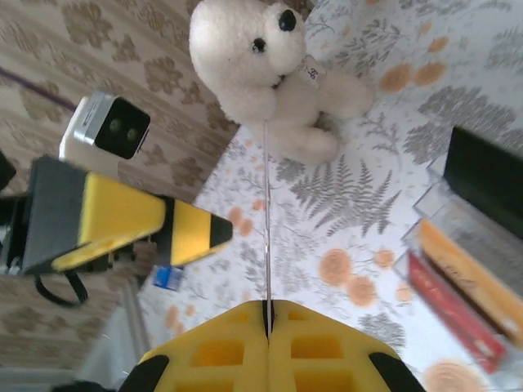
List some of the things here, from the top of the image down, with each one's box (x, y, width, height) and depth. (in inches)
1. white teddy bear: [190, 0, 183, 165]; 12.4 in
2. red box: [408, 251, 98, 122]; 8.4 in

